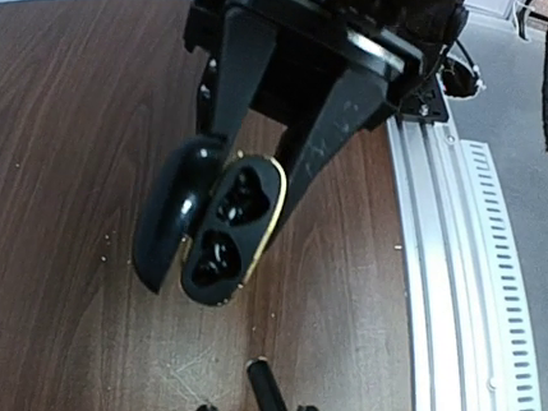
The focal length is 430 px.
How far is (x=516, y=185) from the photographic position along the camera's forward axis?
44.6 centimetres

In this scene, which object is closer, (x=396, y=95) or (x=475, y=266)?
(x=396, y=95)

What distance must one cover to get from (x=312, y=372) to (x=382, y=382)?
0.195 ft

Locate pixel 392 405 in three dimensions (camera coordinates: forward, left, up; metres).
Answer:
(0.316, -0.098, -0.162)

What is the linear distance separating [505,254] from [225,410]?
307 mm

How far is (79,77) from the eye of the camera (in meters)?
0.49

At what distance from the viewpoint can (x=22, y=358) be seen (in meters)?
0.31

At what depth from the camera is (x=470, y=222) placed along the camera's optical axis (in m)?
0.41

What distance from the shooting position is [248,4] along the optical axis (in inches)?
5.72

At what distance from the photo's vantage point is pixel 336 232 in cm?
39.8

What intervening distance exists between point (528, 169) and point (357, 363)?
1.057 feet

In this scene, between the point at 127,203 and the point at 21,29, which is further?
the point at 21,29

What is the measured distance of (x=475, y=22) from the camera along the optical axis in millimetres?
628

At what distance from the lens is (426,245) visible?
0.40 m

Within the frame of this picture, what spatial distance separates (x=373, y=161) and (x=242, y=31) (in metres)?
0.33

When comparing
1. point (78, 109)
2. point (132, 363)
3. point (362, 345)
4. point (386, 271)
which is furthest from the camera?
point (78, 109)

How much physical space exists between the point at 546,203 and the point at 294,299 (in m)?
0.32

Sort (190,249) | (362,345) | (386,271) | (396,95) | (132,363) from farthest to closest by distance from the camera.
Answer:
(386,271)
(362,345)
(132,363)
(396,95)
(190,249)

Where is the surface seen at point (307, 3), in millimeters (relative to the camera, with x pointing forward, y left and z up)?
(154, -14, 78)

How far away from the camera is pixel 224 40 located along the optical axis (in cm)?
14.4

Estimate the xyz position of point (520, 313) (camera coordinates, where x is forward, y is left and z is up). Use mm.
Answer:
(363, -240, -104)

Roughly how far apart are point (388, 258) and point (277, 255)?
103mm

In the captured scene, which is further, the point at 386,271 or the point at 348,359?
the point at 386,271
